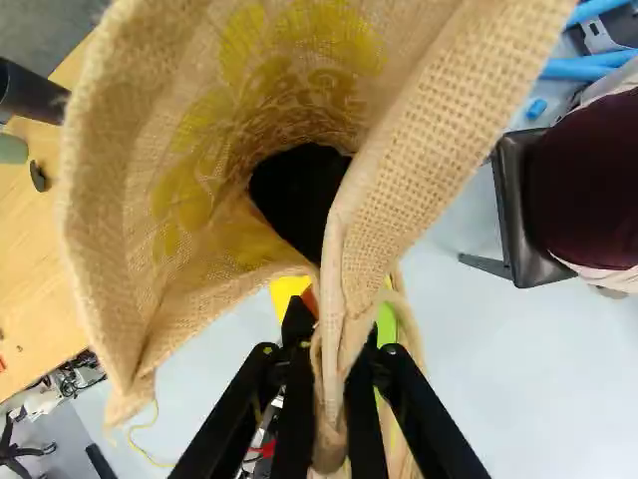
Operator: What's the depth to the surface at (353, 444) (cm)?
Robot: 8.4cm
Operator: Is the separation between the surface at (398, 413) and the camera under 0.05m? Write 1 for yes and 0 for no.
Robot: 0
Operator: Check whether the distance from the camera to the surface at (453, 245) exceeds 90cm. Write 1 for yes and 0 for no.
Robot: 1
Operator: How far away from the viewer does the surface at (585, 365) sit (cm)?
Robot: 107.7cm
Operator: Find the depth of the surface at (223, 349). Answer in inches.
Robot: 51.4in
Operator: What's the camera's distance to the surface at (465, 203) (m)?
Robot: 1.106m
